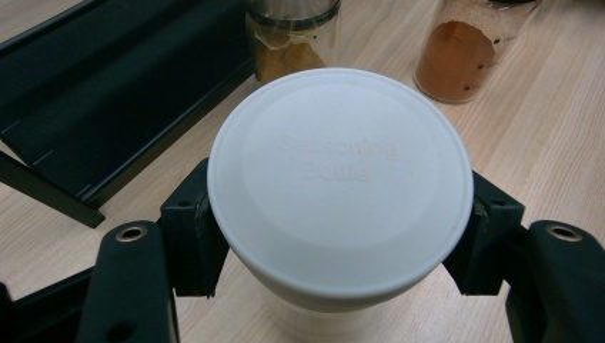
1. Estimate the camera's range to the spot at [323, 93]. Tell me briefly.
Estimated at 9.1 cm.
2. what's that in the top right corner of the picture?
it's a clear jar with reddish-brown powder in it.
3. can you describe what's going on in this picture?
a black gripper is positioned around a container with a round white lid that has faint raised lettering on it. behind it on a light wood-grain surface are two clear containers, one with yellowish-brown contents and one with reddish-brown powder. a black rack or tray sits off to the left.
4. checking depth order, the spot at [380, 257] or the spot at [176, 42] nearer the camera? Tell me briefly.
The spot at [380, 257], it seems.
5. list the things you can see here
white-lidded seasoning bottle, two clear jars, black rack or tray, gripper fingers, wood-grain surface
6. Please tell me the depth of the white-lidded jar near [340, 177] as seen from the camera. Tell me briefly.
I'd say 7.8 cm.
